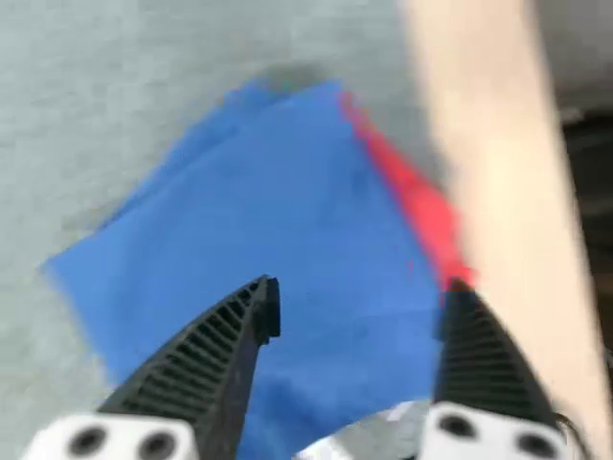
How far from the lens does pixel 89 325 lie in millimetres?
255

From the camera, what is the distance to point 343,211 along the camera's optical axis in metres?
0.229

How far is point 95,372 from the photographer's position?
26.6 centimetres

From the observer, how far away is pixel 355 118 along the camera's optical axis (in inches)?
8.85

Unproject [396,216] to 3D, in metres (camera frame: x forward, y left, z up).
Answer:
(0.229, -0.050, 0.004)

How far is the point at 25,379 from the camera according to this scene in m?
0.282

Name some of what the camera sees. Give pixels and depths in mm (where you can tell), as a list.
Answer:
- blue shirt (279, 220): 231 mm
- red shirt (407, 192): 238 mm
- pale strip (488, 144)

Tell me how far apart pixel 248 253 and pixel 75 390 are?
14.6 centimetres

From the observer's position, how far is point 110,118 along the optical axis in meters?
0.256

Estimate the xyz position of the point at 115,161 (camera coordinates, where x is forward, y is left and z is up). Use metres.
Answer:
(0.257, 0.109, 0.037)

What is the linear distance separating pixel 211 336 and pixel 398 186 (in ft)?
0.520

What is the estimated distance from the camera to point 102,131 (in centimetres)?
25.8

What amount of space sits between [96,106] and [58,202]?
6.4cm

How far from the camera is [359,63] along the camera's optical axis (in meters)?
0.227

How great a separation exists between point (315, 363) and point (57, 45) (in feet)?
0.783
